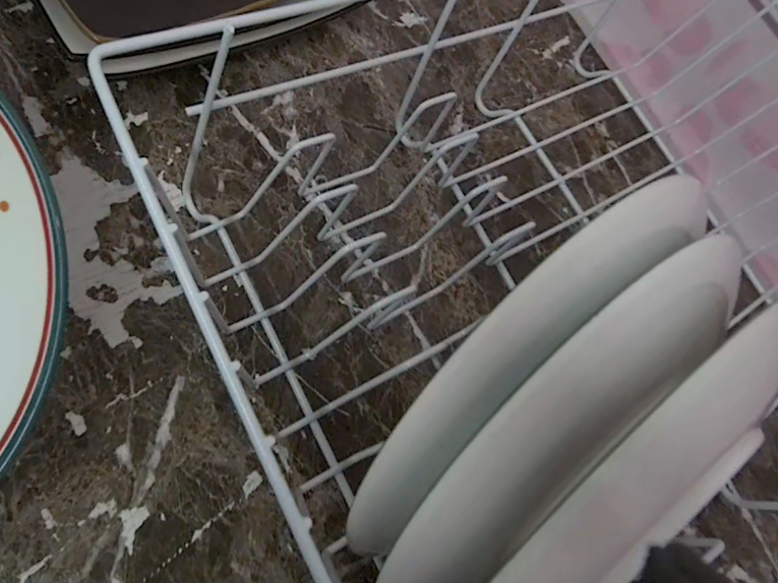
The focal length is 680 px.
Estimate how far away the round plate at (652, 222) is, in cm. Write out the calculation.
Actual span ≈ 16.4 cm
Edges: (347, 526), (688, 178)
Apparent span = √((688 − 347)² + (526 − 178)²) = 487 px
Distance from the camera = focal length × actual span ÷ apparent span = 680 × 16.4 ÷ 487 = 22.9 cm
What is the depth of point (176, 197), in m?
0.374
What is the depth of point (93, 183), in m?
0.360
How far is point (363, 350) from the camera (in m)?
0.372
